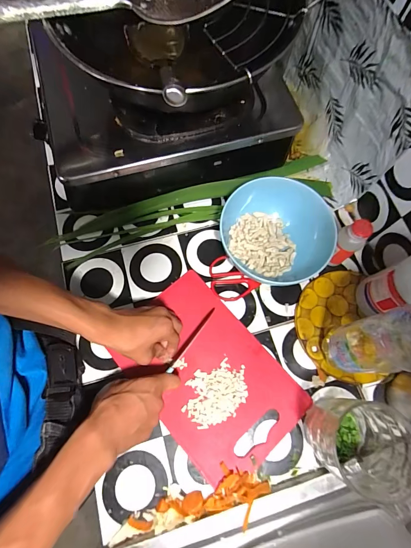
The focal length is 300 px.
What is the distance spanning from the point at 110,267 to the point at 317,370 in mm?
364

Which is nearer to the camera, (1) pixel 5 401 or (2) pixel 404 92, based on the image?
(1) pixel 5 401

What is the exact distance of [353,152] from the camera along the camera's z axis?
18.98 inches

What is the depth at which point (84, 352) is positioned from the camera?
44.6 centimetres

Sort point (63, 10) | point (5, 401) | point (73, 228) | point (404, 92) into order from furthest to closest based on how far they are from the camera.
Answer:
1. point (73, 228)
2. point (404, 92)
3. point (63, 10)
4. point (5, 401)

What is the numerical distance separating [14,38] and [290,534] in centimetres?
218.3

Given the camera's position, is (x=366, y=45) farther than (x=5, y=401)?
Yes

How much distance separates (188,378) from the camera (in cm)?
43.2

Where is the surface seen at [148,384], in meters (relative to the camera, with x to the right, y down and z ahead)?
(-0.072, 0.140, 0.373)

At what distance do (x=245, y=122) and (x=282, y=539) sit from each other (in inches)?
24.60

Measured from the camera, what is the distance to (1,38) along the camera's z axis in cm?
150.1

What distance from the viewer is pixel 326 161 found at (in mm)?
529

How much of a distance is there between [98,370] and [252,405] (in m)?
0.232

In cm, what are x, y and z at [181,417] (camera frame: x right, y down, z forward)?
(-3.3, 20.3, 41.7)

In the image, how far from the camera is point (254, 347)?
0.453 metres

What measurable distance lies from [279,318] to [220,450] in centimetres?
20.7

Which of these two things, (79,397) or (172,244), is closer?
(79,397)

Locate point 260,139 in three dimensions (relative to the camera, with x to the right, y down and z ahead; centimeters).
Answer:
(8.2, -20.2, 44.1)

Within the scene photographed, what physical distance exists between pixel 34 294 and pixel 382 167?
0.493 metres

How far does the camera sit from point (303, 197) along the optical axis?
1.519ft

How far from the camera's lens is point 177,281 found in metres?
0.484

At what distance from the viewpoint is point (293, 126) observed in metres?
0.443

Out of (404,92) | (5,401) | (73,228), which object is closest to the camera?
(5,401)
